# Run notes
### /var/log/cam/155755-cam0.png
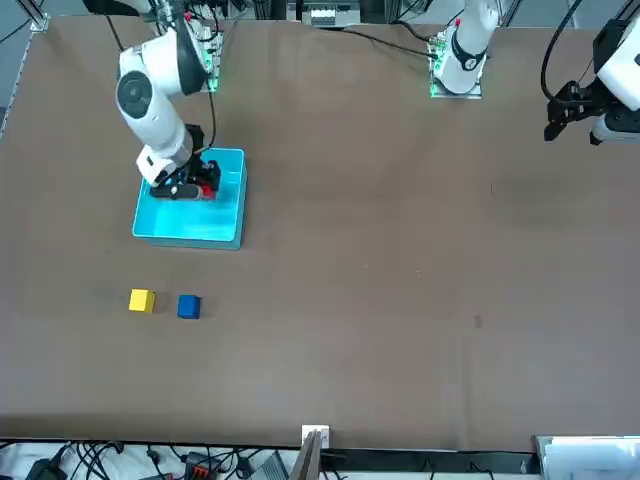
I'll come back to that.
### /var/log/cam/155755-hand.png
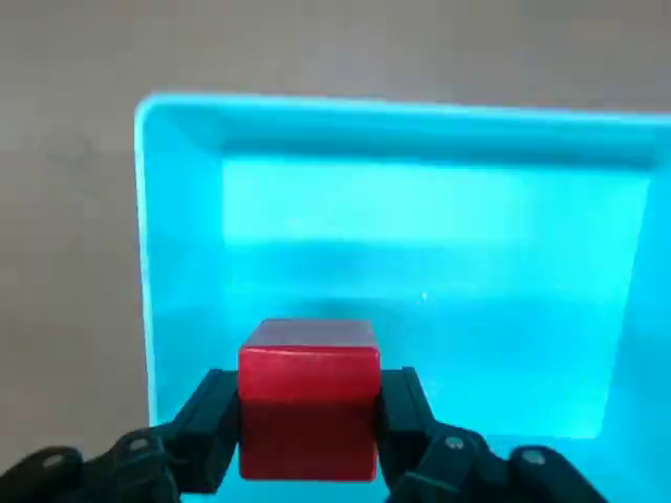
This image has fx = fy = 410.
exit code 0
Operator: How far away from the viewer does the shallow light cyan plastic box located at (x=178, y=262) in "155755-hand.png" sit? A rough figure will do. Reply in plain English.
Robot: Looks like 231mm.
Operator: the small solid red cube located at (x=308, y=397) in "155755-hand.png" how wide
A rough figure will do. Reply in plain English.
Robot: About 41mm, judging by the image.
